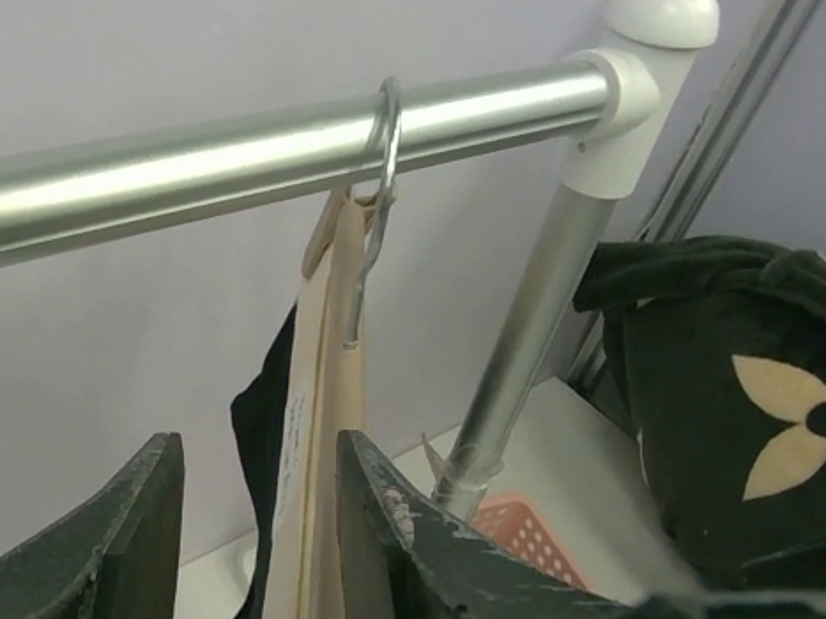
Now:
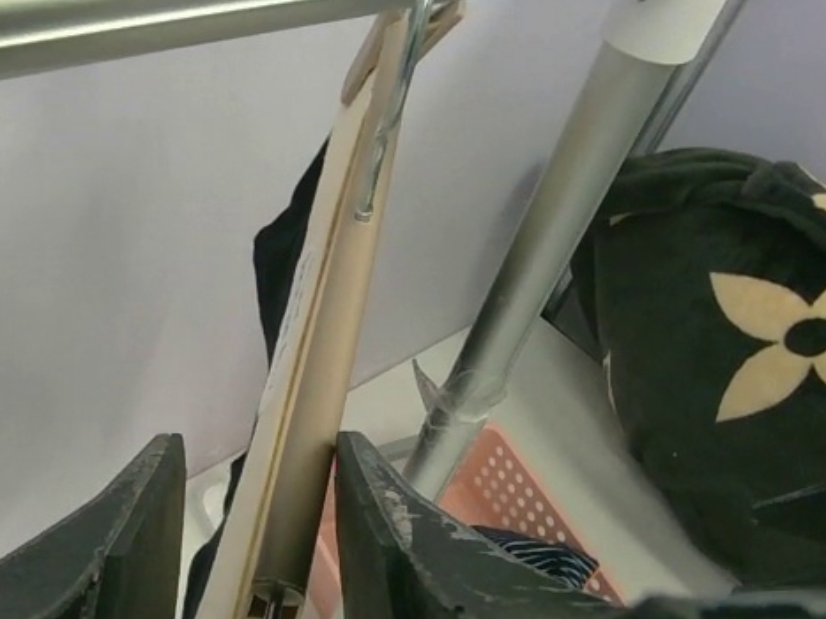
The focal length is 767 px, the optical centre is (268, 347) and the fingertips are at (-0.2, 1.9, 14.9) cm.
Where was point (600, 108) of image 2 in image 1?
[559, 237]
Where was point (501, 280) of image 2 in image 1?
[492, 369]
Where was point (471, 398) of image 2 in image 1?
[471, 469]
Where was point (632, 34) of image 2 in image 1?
[580, 176]
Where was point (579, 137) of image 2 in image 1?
[544, 260]
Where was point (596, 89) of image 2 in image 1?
[555, 221]
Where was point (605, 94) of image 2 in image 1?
[563, 225]
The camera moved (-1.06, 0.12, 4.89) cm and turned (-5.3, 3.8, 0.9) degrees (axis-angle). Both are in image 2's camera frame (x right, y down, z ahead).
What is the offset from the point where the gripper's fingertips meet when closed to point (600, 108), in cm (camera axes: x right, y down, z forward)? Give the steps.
In image 1: (559, 237)
Lens distortion: small
With the camera's turn undone = (559, 237) rotated by (5.3, -3.8, -0.9) degrees = (504, 163)
Shift in x = 504 − 600 = -96 px
Pixels from centre = 504 − 268 = 236 px
Depth = (focal length × move right − pixels from centre × move ahead) / shift = (767 × (-1.06) − 236 × 4.89) / (-96) = (-813.02 − 1154.04) / (-96) = -1967.06 / (-96) = 20.5 cm
Right of the camera = (x − centre x) × depth / focal length = (600 − 268) × 20.5 / 767 = 8.9 cm
Down from the camera = (y − centre y) × depth / focal length = (108 − 347) × 20.5 / 767 = -6.4 cm
Offset = (right, down, depth) − fingertips = (8.9, -6.4, 20.5) − (-0.2, 1.9, 14.9) = (9.1, -8.3, 5.6) cm
Between the fingers? no
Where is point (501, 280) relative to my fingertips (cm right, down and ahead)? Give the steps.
In image 1: (492, 369)
Lens distortion: small
With the camera's turn undone = (492, 369) rotated by (5.3, -3.8, -0.9) degrees = (438, 295)
Shift in x = 438 − 501 = -63 px
Pixels from centre = 438 − 268 = 170 px
Depth = (focal length × move right − pixels from centre × move ahead) / shift = (767 × (-1.06) − 170 × 4.89) / (-63) = (-813.02 − 831.3) / (-63) = -1644.32 / (-63) = 26.1 cm
Right of the camera = (x − centre x) × depth / focal length = (501 − 268) × 26.1 / 767 = 7.9 cm
Down from the camera = (y − centre y) × depth / focal length = (280 − 347) × 26.1 / 767 = -2.3 cm
Offset = (right, down, depth) − fingertips = (7.9, -2.3, 26.1) − (-0.2, 1.9, 14.9) = (8.1, -4.2, 11.2) cm
Between the fingers? no
